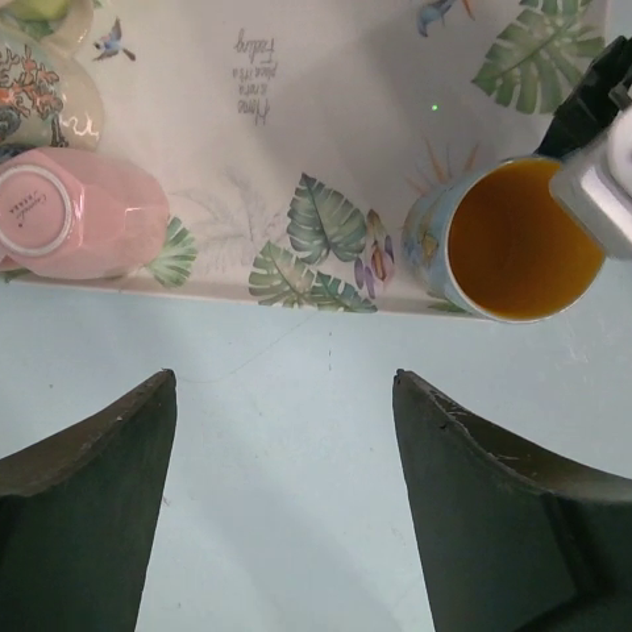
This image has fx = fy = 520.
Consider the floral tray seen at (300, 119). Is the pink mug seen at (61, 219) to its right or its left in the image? Left.
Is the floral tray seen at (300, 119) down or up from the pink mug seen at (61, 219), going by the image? Up.
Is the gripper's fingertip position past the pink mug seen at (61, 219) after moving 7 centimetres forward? No.
